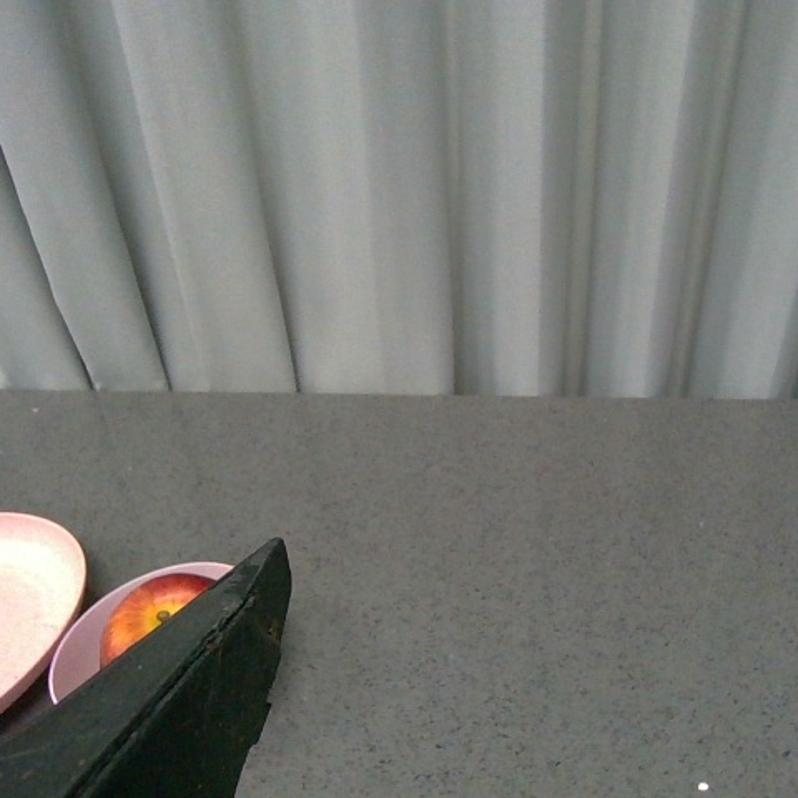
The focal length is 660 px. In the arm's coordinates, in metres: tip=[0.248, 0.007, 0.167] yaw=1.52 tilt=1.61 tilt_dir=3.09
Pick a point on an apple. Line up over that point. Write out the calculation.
Apple: at (165, 594)
Where the gripper would land: below the picture
Error right in the picture ≈ -0.208 m
Error up in the picture ≈ 0.216 m
Picture right, in the arm's axes = (cos(yaw), sin(yaw)) = (cos(1.52), sin(1.52)) = (0.051, 0.999)
Picture up, in the arm's axes = (-sin(yaw), cos(yaw)) = (-0.999, 0.051)
Move = error right × picture right + error up × picture up = -0.208 × (0.051, 0.999) + 0.216 × (-0.999, 0.051) = (-0.226, -0.197) m
Goal = tip + move = (0.248, 0.007) + (-0.226, -0.197) = (0.022, -0.190) m
Distance to move = √((-0.226)² + (-0.197)²) = 0.300 m
Lined up before moving (within 0.02 m)? 0.300 ≥ 0.02, so no
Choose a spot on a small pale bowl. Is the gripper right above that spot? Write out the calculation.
Small pale bowl: at (77, 660)
Where the gripper would land: below the picture
Error right in the picture ≈ -0.261 m
Error up in the picture ≈ 0.195 m
Picture right, in the arm's axes = (cos(yaw), sin(yaw)) = (cos(1.52), sin(1.52)) = (0.051, 0.999)
Picture up, in the arm's axes = (-sin(yaw), cos(yaw)) = (-0.999, 0.051)
Move = error right × picture right + error up × picture up = -0.261 × (0.051, 0.999) + 0.195 × (-0.999, 0.051) = (-0.208, -0.251) m
Goal = tip + move = (0.248, 0.007) + (-0.208, -0.251) = (0.040, -0.244) m
Distance to move = √((-0.208)² + (-0.251)²) = 0.326 m
Lined up (within 0.02 m)? 0.326 ≥ 0.02, so no
